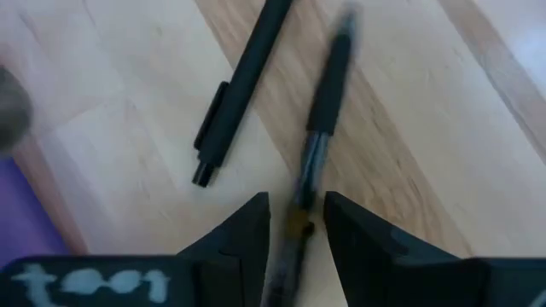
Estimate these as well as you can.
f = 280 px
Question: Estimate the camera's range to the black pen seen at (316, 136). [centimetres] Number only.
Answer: 10.8

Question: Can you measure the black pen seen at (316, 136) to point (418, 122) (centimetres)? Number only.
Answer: 4.2

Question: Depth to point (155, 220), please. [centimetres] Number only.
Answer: 11.1

